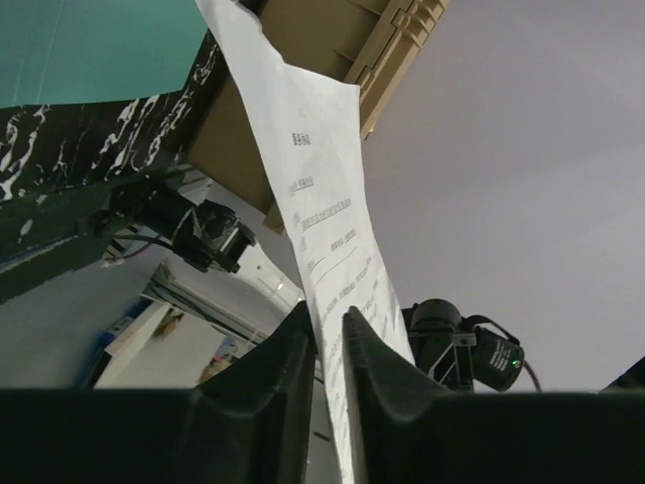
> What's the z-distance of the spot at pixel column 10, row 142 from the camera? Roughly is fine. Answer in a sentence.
Seen from the camera, the spot at pixel column 10, row 142 lies at a depth of 31 cm.
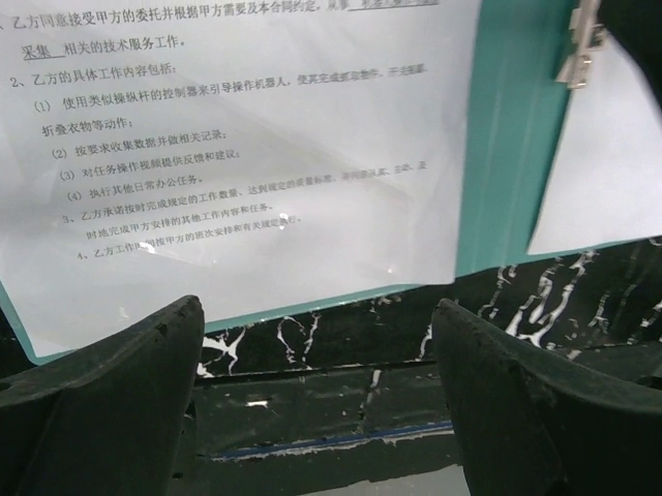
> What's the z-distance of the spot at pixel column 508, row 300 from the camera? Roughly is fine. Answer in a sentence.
Seen from the camera, the spot at pixel column 508, row 300 lies at a depth of 29 cm.
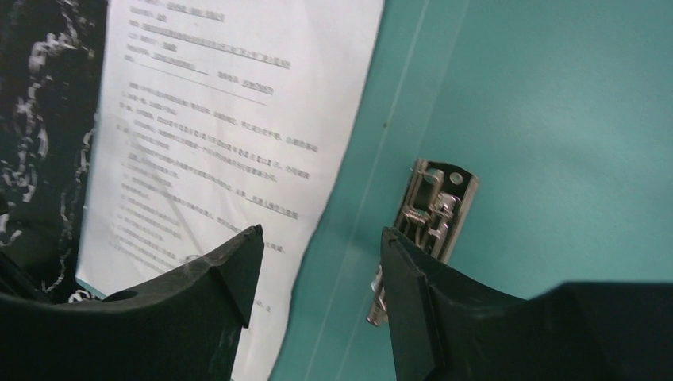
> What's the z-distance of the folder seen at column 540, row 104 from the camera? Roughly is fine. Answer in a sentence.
Seen from the camera, the folder seen at column 540, row 104 lies at a depth of 17 cm.
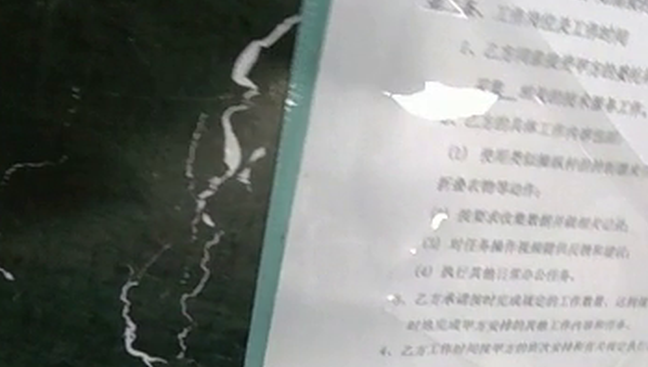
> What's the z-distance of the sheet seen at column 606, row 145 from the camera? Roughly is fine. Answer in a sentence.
Seen from the camera, the sheet seen at column 606, row 145 lies at a depth of 21 cm.
